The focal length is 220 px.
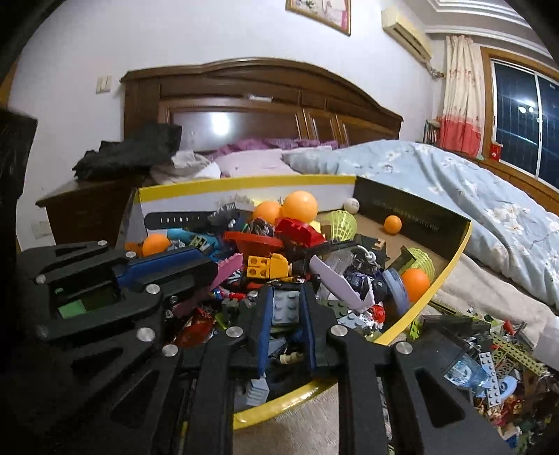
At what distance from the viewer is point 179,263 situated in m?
0.115

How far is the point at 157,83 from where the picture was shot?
0.676 meters

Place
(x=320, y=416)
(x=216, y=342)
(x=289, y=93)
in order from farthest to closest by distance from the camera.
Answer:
(x=289, y=93), (x=320, y=416), (x=216, y=342)

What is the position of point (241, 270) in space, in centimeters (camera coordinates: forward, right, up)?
(15.1, -3.1, -2.6)

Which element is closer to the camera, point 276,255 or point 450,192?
point 276,255

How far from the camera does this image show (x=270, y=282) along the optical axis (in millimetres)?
141

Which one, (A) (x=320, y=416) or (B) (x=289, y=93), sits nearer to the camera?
(A) (x=320, y=416)

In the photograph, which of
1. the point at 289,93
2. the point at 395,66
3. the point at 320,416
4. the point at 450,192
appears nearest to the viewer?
the point at 320,416

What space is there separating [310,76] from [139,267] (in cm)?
137.7

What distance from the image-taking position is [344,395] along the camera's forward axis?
0.166 feet

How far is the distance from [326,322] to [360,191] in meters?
0.490

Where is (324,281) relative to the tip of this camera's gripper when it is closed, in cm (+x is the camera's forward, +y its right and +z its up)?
(1.8, 2.7, 0.4)

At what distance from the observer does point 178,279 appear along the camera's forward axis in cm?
10.5

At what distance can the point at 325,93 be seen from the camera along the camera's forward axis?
3.737 feet

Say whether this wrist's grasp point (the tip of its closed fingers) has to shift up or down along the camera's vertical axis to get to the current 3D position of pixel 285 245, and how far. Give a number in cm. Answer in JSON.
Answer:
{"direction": "up", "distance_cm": 2.7}

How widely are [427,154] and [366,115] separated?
0.913m

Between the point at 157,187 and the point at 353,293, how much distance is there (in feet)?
1.008

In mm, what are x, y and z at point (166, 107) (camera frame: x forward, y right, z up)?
(720, -523, 563)

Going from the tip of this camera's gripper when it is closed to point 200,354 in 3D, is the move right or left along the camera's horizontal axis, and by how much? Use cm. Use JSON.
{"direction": "left", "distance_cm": 3.2}

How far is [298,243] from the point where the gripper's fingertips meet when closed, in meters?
0.062

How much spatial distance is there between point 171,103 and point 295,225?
0.946 meters

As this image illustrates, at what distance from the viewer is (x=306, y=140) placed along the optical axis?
41.65 inches

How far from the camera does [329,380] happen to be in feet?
0.238

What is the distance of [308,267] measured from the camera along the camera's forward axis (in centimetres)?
15.4

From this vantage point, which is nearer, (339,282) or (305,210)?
(339,282)

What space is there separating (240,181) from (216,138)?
0.629m

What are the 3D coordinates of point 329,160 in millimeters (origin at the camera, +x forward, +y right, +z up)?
(714, 160, 262)
